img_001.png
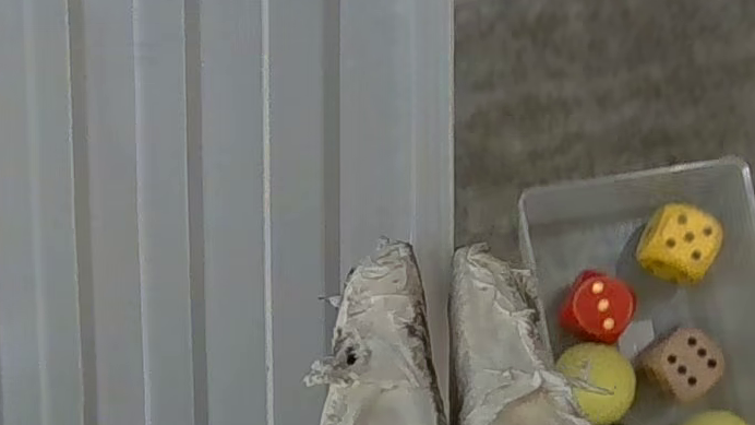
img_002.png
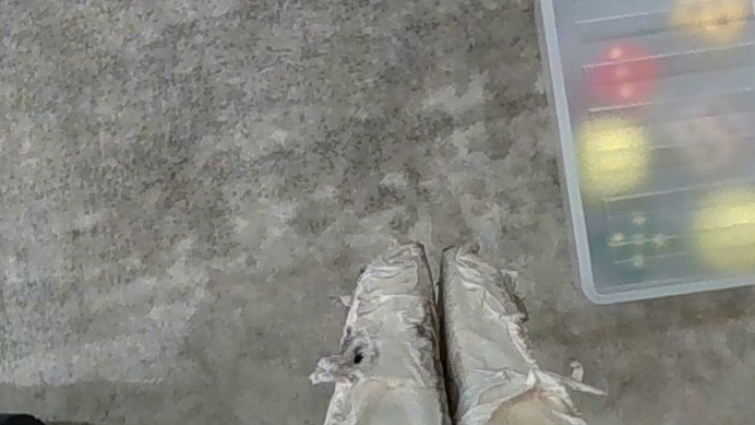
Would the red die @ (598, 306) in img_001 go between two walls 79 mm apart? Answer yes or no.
Yes
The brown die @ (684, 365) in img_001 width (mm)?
53 mm
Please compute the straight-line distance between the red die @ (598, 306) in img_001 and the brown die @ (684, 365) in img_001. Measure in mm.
80 mm
